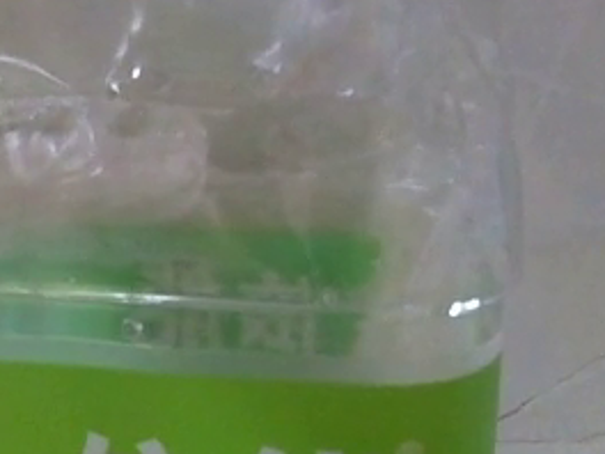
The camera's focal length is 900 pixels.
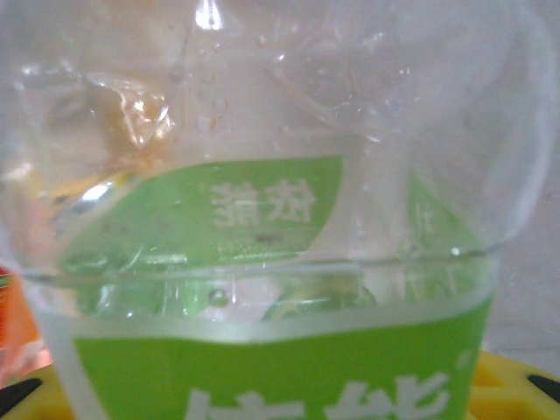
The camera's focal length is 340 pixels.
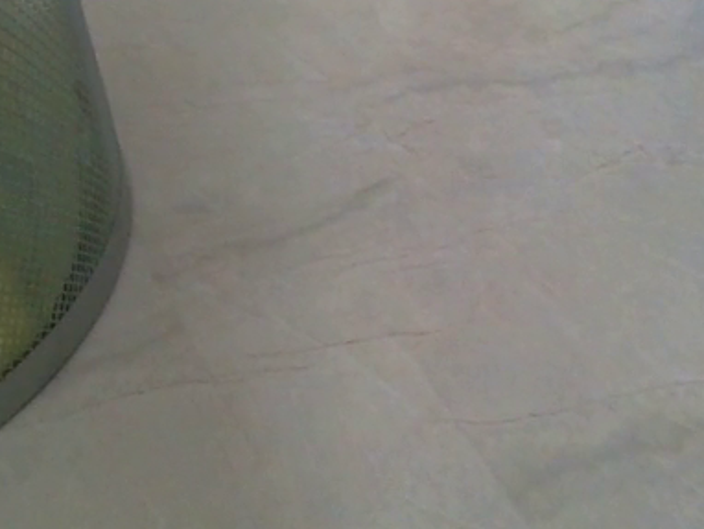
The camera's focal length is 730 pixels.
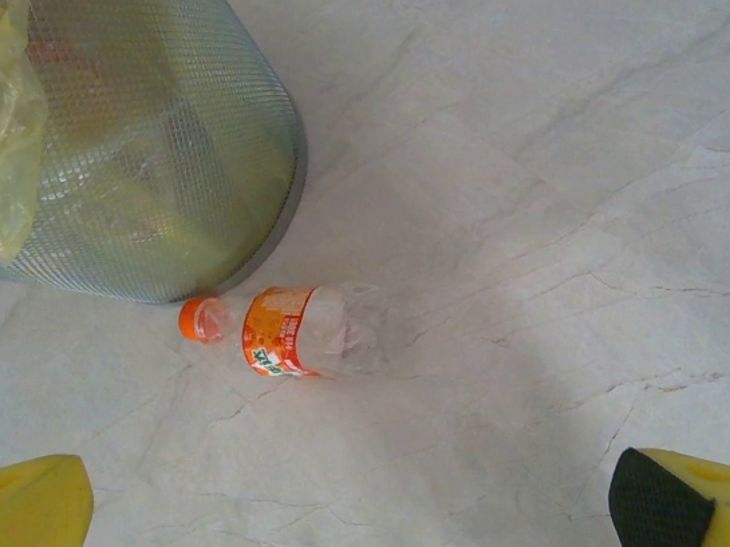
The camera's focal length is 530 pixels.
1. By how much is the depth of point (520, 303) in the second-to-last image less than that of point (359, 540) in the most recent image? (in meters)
0.077
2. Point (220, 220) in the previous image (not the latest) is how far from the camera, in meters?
0.270
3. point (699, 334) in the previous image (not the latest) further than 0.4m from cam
No.
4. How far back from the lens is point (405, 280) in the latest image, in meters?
0.349
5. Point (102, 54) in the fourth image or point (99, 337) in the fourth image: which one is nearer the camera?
point (102, 54) in the fourth image
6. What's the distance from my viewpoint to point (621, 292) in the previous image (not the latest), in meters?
0.245
